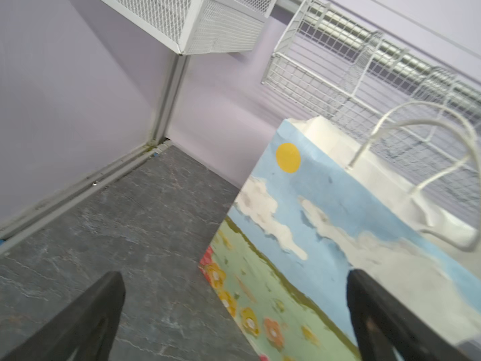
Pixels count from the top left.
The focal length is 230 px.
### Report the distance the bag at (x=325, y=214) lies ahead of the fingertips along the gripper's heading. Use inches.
roughly 4.3 inches

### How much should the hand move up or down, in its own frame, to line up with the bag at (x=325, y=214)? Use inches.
down: 2.2 inches

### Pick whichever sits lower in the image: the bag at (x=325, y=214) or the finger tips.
the finger tips

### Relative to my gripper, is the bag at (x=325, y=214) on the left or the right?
right

